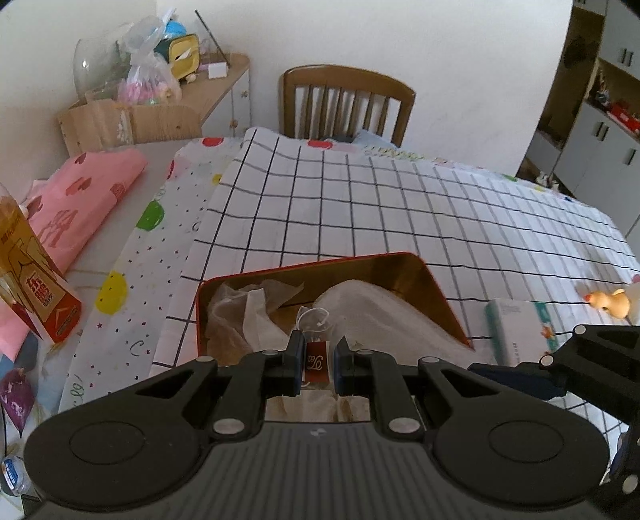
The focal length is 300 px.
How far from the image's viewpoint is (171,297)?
0.868 feet

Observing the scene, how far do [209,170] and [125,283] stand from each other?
21.3cm

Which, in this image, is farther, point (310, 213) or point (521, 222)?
point (521, 222)

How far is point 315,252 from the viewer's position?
322 millimetres

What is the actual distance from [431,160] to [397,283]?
331 millimetres

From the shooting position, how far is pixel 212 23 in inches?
28.90

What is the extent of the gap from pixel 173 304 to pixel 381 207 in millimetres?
276

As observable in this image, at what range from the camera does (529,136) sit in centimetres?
105.9

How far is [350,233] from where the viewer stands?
345 millimetres

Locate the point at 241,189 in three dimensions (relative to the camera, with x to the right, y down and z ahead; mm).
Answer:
(-98, -100, 369)

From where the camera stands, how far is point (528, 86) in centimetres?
87.3

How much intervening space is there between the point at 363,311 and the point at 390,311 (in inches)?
0.72

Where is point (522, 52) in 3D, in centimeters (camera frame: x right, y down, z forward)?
(83.4, -87.4, 75.8)

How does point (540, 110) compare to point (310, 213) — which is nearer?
point (310, 213)

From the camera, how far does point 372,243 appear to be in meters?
0.337

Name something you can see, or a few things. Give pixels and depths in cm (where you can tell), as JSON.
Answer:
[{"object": "checked cloth", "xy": [360, 208], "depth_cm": 37.6}, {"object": "orange tin", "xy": [436, 288], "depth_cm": 22.3}, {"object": "tag", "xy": [316, 360]}]

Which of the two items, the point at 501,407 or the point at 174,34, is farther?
the point at 174,34

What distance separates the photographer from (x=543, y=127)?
80.84 inches
